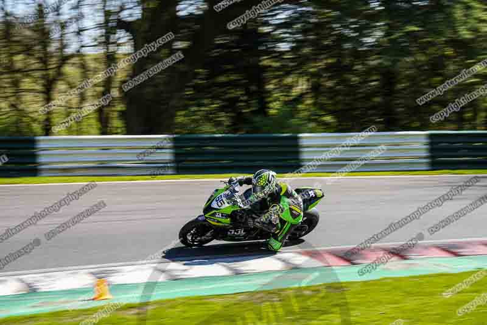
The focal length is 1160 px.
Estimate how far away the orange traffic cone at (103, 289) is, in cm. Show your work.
Endpoints: (101, 278), (101, 300)
True size ≈ 24.4 cm
Size in the image = 300 - 278 = 22 px
Distance = focal length * true size / size in the image = 1160 * 24.4 / 22 = 1286.5 cm
